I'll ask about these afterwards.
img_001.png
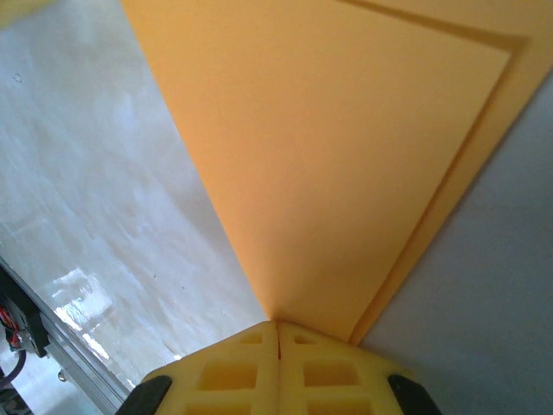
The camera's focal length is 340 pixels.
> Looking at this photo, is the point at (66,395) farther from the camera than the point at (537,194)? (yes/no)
Yes
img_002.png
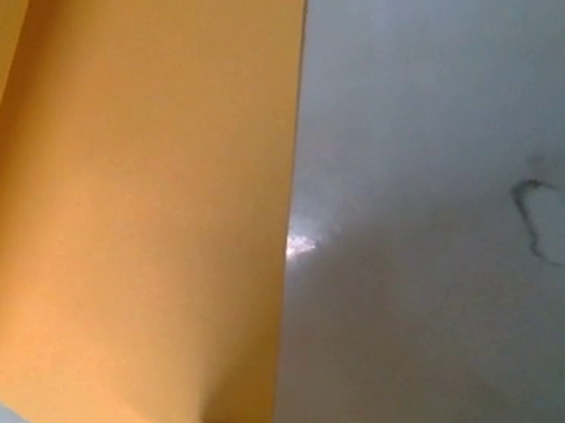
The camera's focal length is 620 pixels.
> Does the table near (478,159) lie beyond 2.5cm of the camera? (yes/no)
Yes
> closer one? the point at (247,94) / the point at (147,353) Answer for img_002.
Pretty sure it's the point at (247,94).
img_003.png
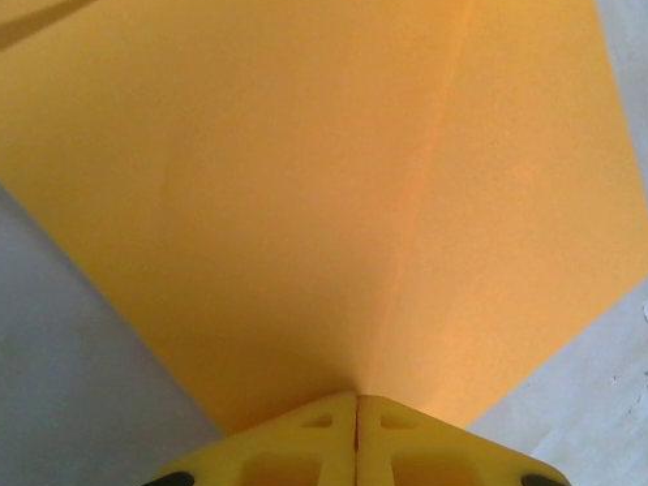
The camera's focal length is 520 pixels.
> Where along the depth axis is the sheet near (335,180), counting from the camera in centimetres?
Roughly 8.2cm from the viewpoint.
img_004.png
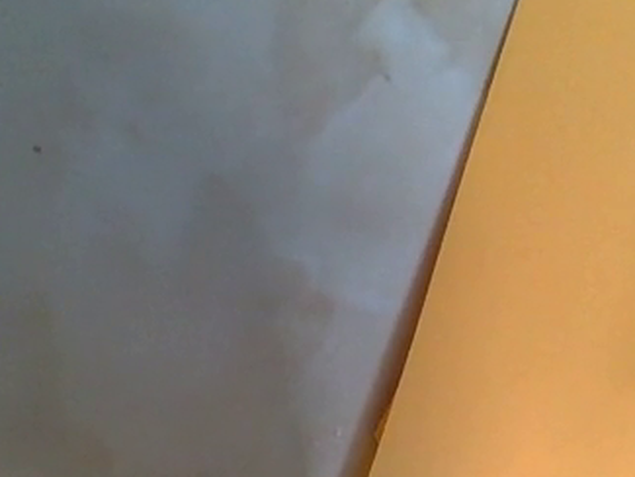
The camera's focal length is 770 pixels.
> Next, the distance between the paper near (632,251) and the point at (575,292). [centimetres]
1.2cm
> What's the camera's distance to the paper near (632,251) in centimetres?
The paper near (632,251) sits about 11.5cm away.
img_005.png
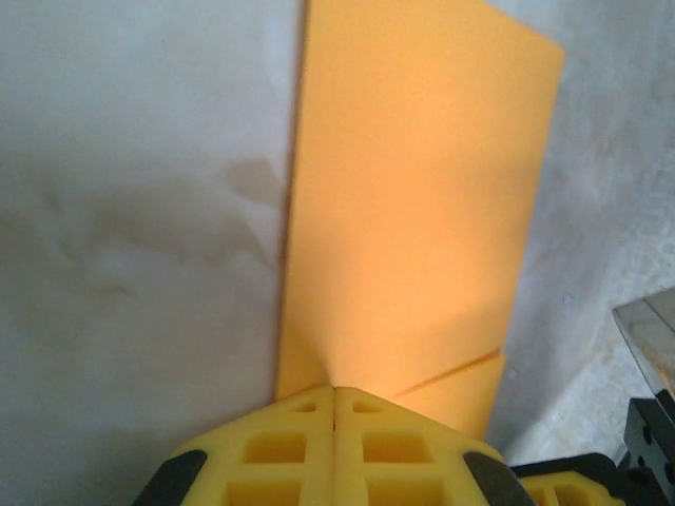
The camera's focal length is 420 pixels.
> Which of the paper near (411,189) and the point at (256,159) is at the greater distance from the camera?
That's the paper near (411,189).
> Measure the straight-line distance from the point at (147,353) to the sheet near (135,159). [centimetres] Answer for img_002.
About 3.1cm.
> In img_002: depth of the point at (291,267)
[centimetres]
I'd estimate 7.3cm.
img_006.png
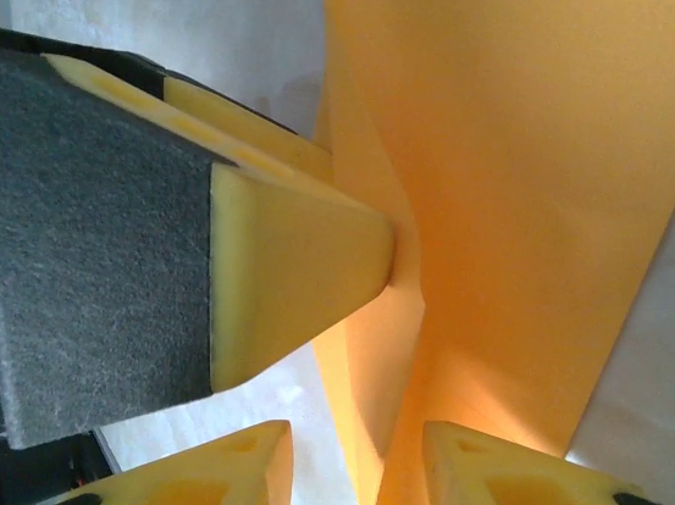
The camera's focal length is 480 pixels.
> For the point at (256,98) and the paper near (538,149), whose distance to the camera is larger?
The farther one is the point at (256,98).
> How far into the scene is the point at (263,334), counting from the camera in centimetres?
7.5cm.
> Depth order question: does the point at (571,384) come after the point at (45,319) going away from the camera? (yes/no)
Yes
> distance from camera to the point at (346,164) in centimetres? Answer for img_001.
It's roughly 6.1cm from the lens.
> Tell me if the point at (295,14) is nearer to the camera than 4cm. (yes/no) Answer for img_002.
No
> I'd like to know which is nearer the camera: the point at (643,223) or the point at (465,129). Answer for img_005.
The point at (465,129) is closer.
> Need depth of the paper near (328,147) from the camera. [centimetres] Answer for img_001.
The paper near (328,147) sits about 6.2cm away.
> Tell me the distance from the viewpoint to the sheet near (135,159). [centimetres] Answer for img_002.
I'd say 7.9cm.
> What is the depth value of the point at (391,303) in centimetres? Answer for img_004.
Estimated at 9.0cm.
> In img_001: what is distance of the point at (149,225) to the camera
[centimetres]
About 11.3cm.
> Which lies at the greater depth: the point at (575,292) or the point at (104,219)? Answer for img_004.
My answer is the point at (575,292).
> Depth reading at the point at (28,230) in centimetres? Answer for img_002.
The camera is 9.6cm from the point at (28,230).
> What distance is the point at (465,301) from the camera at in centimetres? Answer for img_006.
That's 10.8cm.
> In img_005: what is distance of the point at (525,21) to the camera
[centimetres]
It's roughly 11.6cm from the lens.
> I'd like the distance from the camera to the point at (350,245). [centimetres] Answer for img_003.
8.5cm from the camera.
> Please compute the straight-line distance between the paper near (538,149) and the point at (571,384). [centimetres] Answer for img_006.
Around 4.6cm, point to point.
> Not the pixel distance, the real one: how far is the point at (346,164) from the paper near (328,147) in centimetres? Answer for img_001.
Just about 0.5cm.
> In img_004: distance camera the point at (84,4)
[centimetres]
That's 6.2cm.
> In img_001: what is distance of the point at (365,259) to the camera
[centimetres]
Somewhere near 6.7cm.
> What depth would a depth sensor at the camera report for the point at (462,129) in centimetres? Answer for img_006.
10.5cm.
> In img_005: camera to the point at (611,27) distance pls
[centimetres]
That's 15.7cm.
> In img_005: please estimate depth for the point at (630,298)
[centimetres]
Somewhere near 27.9cm.
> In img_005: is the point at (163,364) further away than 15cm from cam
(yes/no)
No
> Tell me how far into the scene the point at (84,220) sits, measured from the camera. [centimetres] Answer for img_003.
It's about 7.1cm away.
